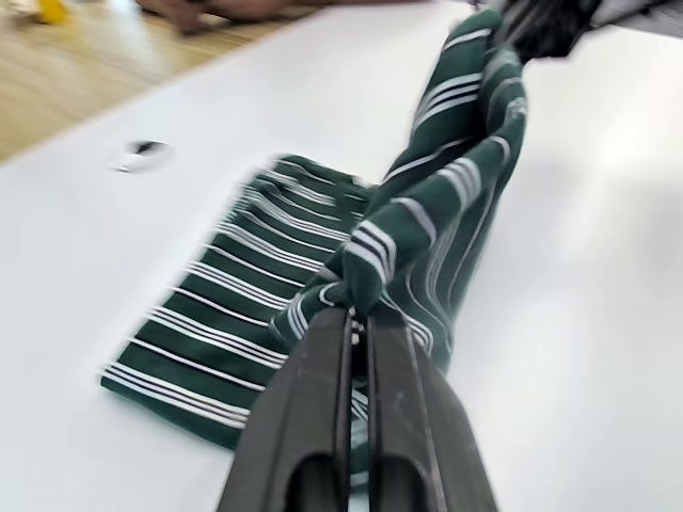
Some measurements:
viewer distance to the surface at (302,258) = 24.5 centimetres
the surface at (207,260) to the surface at (431,163) dist = 18.8 centimetres
the surface at (41,192)/the surface at (216,99) closer to camera = The surface at (41,192)
camera range gap the surface at (207,260) over the surface at (64,454) = 7.0 centimetres
the surface at (27,157) to the surface at (41,192) straight line = 8.2 centimetres
proximity winner the surface at (431,163) vs the surface at (27,157) = The surface at (431,163)
distance between the surface at (64,454) and the surface at (302,258) = 18.0 centimetres
